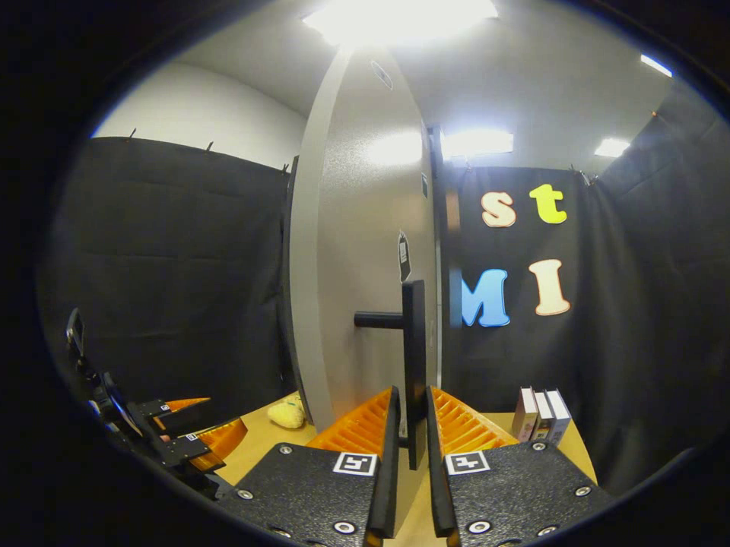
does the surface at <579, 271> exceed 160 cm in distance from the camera No
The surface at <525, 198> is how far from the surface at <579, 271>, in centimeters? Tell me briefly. The Euclidean distance from the surface at <579, 271> to the surface at <525, 198> measures 46.3 cm.
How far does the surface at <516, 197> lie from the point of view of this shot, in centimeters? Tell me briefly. The surface at <516, 197> sits 92.9 cm from the camera.
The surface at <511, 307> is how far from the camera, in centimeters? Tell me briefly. Relative to the camera, the surface at <511, 307> sits at a depth of 85.0 cm.
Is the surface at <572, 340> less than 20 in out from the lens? No
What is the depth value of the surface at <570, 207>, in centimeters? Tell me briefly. The surface at <570, 207> lies at roughly 80.1 cm from the camera.
